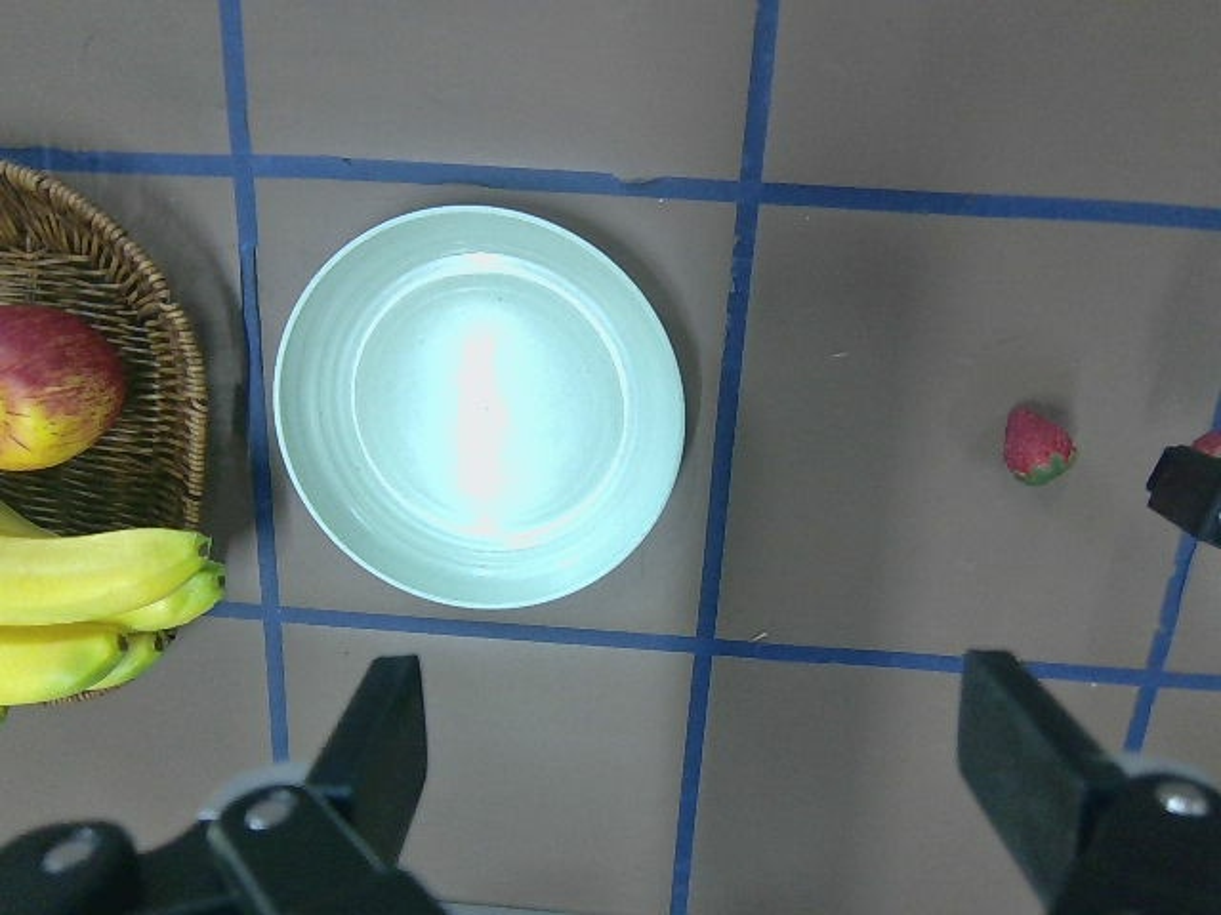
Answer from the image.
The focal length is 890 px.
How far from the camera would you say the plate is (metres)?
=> 0.438
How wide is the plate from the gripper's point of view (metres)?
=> 0.195
